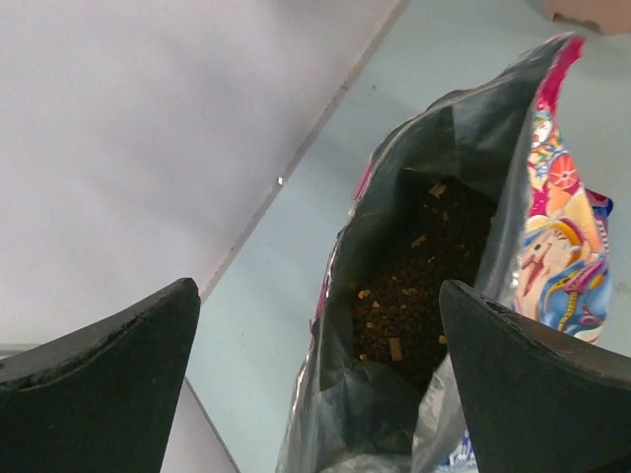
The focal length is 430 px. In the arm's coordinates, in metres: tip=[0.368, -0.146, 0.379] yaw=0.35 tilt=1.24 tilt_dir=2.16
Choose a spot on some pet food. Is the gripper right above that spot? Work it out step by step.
Pet food: at (413, 277)
Going straight down, the gripper lands at: (519, 334)
Error right in the image ≈ -0.060 m
Error up in the image ≈ 0.048 m
Image right, in the arm's axes = (cos(yaw), sin(yaw)) = (cos(0.35), sin(0.35)) = (0.939, 0.343)
Image up, in the arm's axes = (-sin(yaw), cos(yaw)) = (-0.343, 0.939)
Move = error right · image right + error up · image up = -0.060 · (0.939, 0.343) + 0.048 · (-0.343, 0.939) = (-0.073, 0.024) m
Target = tip + move = (0.368, -0.146) + (-0.073, 0.024) = (0.295, -0.122) m
Length of the move = √((-0.073)² + 0.024²) = 0.077 m
Lined up (within 0.02 m)? 0.077 ≥ 0.02, so no
